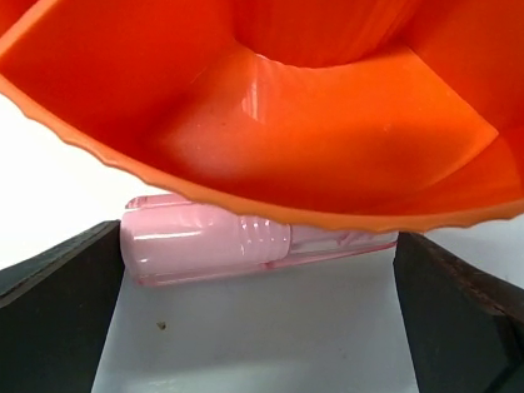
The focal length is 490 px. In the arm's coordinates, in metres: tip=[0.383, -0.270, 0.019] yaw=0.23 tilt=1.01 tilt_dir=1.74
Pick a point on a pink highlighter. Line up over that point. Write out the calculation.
Pink highlighter: pixel (178, 239)
Going straight down, the gripper lands at: (256, 239)
Error right in the image ≈ -0.022 m
Error up in the image ≈ 0.000 m
Image right, in the arm's axes = (cos(yaw), sin(yaw)) = (cos(0.23), sin(0.23)) = (0.974, 0.228)
Image up, in the arm's axes = (-sin(yaw), cos(yaw)) = (-0.228, 0.974)
Move = error right * image right + error up * image up = -0.022 * (0.974, 0.228) + 0.000 * (-0.228, 0.974) = (-0.021, -0.005) m
Target = tip + move = (0.383, -0.270) + (-0.021, -0.005) = (0.362, -0.275) m
Distance to move = sqrt((-0.021)^2 + (-0.005)^2) = 0.022 m
Lined up before moving (within 0.02 m)? 0.022 >= 0.02, so no
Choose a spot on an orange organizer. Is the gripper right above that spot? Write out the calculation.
Orange organizer: pixel (344, 54)
Going straight down, the gripper lands at: (256, 239)
Error right in the image ≈ 0.020 m
Error up in the image ≈ 0.046 m
Image right, in the arm's axes = (cos(yaw), sin(yaw)) = (cos(0.23), sin(0.23)) = (0.974, 0.228)
Image up, in the arm's axes = (-sin(yaw), cos(yaw)) = (-0.228, 0.974)
Move = error right * image right + error up * image up = 0.020 * (0.974, 0.228) + 0.046 * (-0.228, 0.974) = (0.009, 0.049) m
Target = tip + move = (0.383, -0.270) + (0.009, 0.049) = (0.392, -0.221) m
Distance to move = sqrt(0.009^2 + 0.049^2) = 0.050 m
Lined up (within 0.02 m)? 0.050 >= 0.02, so no
